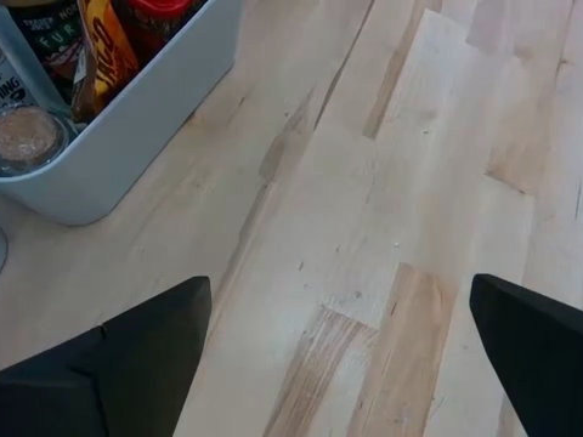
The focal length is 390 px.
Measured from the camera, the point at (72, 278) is 23 centimeters away.
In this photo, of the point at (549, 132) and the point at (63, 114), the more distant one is the point at (549, 132).
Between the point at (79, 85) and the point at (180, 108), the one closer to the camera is the point at (79, 85).
